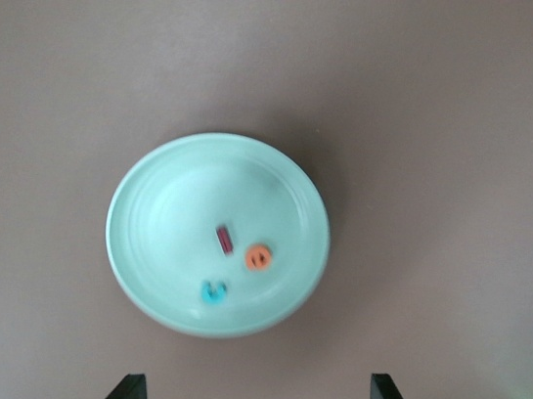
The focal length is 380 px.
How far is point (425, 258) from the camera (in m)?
0.41
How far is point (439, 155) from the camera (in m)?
0.36
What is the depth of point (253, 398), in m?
0.45
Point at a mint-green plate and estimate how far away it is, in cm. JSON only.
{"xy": [200, 183], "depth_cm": 33.9}
